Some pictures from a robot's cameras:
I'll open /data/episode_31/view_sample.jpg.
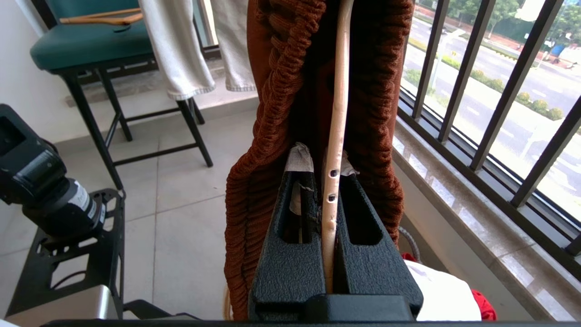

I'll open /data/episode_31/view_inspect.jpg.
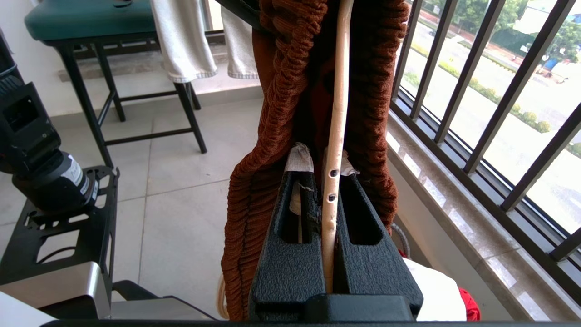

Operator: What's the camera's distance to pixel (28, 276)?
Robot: 420 mm.
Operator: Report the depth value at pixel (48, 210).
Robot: 479 mm.
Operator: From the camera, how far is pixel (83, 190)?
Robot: 497 mm.
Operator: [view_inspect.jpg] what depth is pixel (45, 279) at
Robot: 415 mm.
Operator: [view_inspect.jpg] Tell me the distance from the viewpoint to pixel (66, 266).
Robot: 442 mm.
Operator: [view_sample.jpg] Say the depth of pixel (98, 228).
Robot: 521 mm.
